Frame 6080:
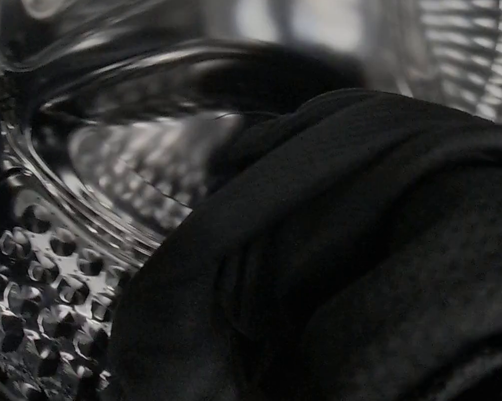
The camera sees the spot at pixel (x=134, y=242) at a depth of 245 millimeters.
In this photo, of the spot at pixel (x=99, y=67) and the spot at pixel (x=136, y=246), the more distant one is the spot at pixel (x=136, y=246).
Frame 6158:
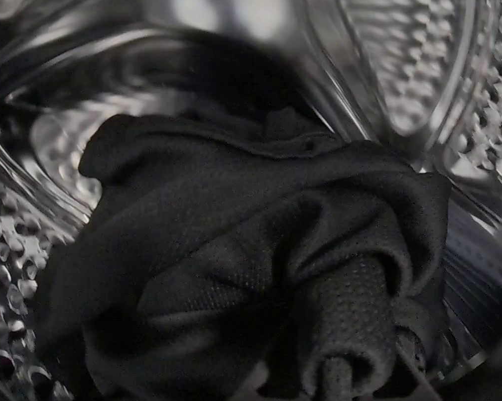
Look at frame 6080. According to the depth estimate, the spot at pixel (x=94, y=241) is 226 millimeters from the camera.
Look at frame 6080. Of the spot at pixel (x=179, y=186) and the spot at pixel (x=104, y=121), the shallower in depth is the spot at pixel (x=104, y=121).
